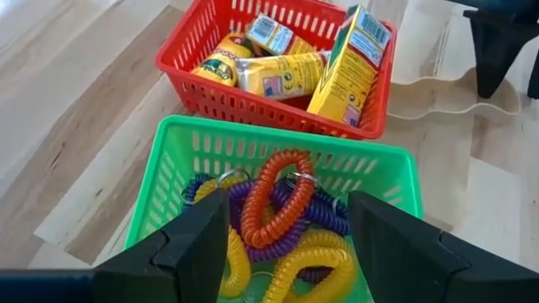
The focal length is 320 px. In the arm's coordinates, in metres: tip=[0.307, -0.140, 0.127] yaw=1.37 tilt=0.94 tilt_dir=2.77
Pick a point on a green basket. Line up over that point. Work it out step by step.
Green basket: at (201, 144)
Going straight down, the gripper lands at: (243, 262)
Gap right in the picture ≈ -0.029 m
Gap up in the picture ≈ 0.070 m
Picture right, in the arm's axes = (cos(yaw), sin(yaw)) = (cos(1.37), sin(1.37)) = (0.199, 0.980)
Picture up, in the arm's axes = (-sin(yaw), cos(yaw)) = (-0.980, 0.199)
Move = gap right · picture right + gap up · picture up = -0.029 · (0.199, 0.980) + 0.070 · (-0.980, 0.199) = (-0.074, -0.014) m
Goal = tip + move = (0.307, -0.140) + (-0.074, -0.014) = (0.233, -0.154) m
Length of the move = √((-0.074)² + (-0.014)²) = 0.075 m
Lined up already (within 0.02 m)? 0.075 ≥ 0.02, so no
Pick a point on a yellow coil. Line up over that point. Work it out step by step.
Yellow coil: at (322, 250)
Going straight down, the gripper lands at: (243, 262)
Gap right in the picture ≈ 0.043 m
Gap up in the picture ≈ 0.007 m
Picture right, in the arm's axes = (cos(yaw), sin(yaw)) = (cos(1.37), sin(1.37)) = (0.199, 0.980)
Picture up, in the arm's axes = (-sin(yaw), cos(yaw)) = (-0.980, 0.199)
Move = gap right · picture right + gap up · picture up = 0.043 · (0.199, 0.980) + 0.007 · (-0.980, 0.199) = (0.002, 0.044) m
Goal = tip + move = (0.307, -0.140) + (0.002, 0.044) = (0.309, -0.096) m
Length of the move = √(0.002² + 0.044²) = 0.044 m
Lined up already (within 0.02 m)? 0.044 ≥ 0.02, so no
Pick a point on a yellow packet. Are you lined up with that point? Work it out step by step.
Yellow packet: at (280, 77)
Going straight down, the gripper lands at: (243, 262)
Gap right in the picture ≈ 0.018 m
Gap up in the picture ≈ 0.121 m
Picture right, in the arm's axes = (cos(yaw), sin(yaw)) = (cos(1.37), sin(1.37)) = (0.199, 0.980)
Picture up, in the arm's axes = (-sin(yaw), cos(yaw)) = (-0.980, 0.199)
Move = gap right · picture right + gap up · picture up = 0.018 · (0.199, 0.980) + 0.121 · (-0.980, 0.199) = (-0.115, 0.042) m
Goal = tip + move = (0.307, -0.140) + (-0.115, 0.042) = (0.192, -0.098) m
Length of the move = √((-0.115)² + 0.042²) = 0.122 m
Lined up (within 0.02 m)? 0.122 ≥ 0.02, so no
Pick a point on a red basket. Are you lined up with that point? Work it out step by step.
Red basket: at (230, 2)
Going straight down, the gripper lands at: (243, 262)
Gap right in the picture ≈ -0.020 m
Gap up in the picture ≈ 0.209 m
Picture right, in the arm's axes = (cos(yaw), sin(yaw)) = (cos(1.37), sin(1.37)) = (0.199, 0.980)
Picture up, in the arm's axes = (-sin(yaw), cos(yaw)) = (-0.980, 0.199)
Move = gap right · picture right + gap up · picture up = -0.020 · (0.199, 0.980) + 0.209 · (-0.980, 0.199) = (-0.209, 0.022) m
Goal = tip + move = (0.307, -0.140) + (-0.209, 0.022) = (0.098, -0.118) m
Length of the move = √((-0.209)² + 0.022²) = 0.210 m
Lined up (within 0.02 m)? 0.210 ≥ 0.02, so no
